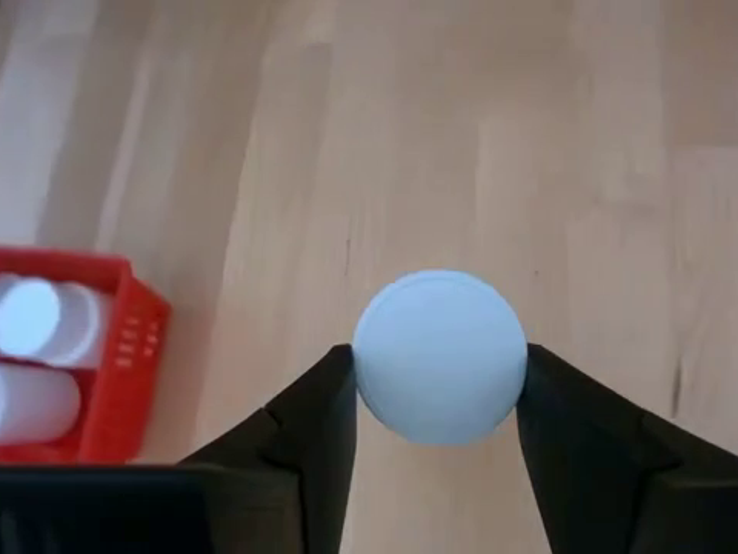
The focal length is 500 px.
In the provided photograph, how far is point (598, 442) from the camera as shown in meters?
0.066

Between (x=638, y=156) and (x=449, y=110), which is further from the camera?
(x=449, y=110)

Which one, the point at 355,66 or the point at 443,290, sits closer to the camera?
the point at 443,290

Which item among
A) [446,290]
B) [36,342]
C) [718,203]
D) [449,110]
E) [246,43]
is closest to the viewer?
[446,290]

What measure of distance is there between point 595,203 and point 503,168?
5.0 cm

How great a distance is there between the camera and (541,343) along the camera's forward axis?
24.1cm

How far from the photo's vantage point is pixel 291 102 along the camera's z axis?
306 millimetres

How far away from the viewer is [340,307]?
10.56 inches

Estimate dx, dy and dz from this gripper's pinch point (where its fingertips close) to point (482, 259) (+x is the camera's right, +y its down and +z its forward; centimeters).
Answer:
(4.7, -2.9, 14.8)

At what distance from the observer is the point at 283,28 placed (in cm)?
32.1

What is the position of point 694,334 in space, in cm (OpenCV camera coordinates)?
(15.1, 2.7, 22.7)

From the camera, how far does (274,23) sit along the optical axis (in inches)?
12.73

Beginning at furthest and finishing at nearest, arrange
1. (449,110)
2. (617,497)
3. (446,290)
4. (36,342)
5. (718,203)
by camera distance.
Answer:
(449,110) > (718,203) > (36,342) > (446,290) > (617,497)

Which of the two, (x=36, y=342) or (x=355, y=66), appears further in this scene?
(x=355, y=66)

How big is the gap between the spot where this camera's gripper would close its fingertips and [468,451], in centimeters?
14.7

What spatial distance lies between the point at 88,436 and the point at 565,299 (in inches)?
9.26

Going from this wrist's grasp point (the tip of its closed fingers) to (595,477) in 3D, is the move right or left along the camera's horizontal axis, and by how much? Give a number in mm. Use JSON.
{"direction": "right", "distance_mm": 19}

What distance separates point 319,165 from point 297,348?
0.349ft

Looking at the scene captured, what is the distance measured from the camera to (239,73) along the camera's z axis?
320 millimetres

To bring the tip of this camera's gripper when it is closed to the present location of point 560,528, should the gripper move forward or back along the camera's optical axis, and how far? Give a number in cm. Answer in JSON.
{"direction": "back", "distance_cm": 3.2}

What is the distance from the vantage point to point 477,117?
0.909ft

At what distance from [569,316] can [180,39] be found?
11.98 inches

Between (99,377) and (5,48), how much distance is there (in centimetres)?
29.7

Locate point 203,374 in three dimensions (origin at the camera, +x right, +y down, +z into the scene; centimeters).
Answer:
(-9.2, 5.4, 27.7)

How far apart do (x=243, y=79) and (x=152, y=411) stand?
0.686 feet

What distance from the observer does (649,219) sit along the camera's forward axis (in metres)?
0.244

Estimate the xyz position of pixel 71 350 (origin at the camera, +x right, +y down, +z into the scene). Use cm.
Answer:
(-13.5, 3.3, 22.5)
